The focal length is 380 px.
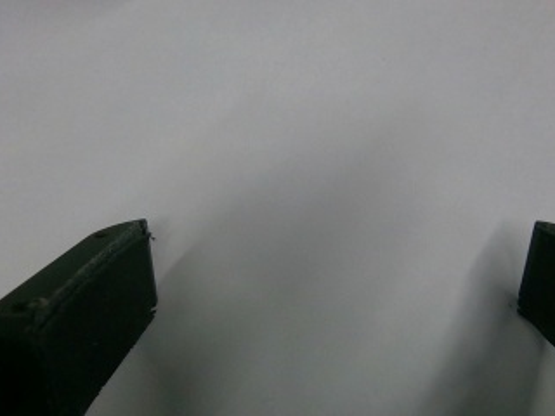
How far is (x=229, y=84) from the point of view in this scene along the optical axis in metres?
0.136

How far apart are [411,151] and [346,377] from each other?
71 millimetres

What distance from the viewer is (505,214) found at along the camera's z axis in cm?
10.9

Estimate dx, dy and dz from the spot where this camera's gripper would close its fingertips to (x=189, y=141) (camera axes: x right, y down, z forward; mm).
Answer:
(-47, -30, 17)

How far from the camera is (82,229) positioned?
0.118 m

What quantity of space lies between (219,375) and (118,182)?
6.6cm

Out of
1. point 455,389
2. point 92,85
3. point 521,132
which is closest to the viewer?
point 455,389

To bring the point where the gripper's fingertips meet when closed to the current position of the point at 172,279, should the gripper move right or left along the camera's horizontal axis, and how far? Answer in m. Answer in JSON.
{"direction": "left", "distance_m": 0.047}

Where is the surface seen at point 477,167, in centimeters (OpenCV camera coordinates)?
(6.4, -1.3, 11.5)

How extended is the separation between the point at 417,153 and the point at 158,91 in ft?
0.302

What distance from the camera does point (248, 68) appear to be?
13.9 cm

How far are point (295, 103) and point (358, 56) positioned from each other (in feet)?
0.105

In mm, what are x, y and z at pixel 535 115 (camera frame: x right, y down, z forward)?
(88, -32, 122)

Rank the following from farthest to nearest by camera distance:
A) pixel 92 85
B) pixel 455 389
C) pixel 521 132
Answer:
pixel 92 85
pixel 521 132
pixel 455 389

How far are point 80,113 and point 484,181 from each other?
0.138 metres

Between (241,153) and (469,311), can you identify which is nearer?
(469,311)

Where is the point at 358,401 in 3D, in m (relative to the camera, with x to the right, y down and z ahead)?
(0.020, 0.048, 0.092)

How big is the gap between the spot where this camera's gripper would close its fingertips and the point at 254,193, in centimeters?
2.8

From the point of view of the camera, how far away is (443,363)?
3.69 inches

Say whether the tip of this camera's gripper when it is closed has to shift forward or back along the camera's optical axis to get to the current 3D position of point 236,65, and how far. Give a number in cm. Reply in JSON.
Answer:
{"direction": "forward", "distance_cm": 2.8}

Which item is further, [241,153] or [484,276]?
[241,153]

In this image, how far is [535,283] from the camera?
0.080 meters

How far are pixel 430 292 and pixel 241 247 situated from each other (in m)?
0.055

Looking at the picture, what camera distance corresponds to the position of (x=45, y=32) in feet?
0.504

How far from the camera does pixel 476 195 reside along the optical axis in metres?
0.112

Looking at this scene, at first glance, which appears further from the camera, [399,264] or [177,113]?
[177,113]

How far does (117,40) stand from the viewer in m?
0.152
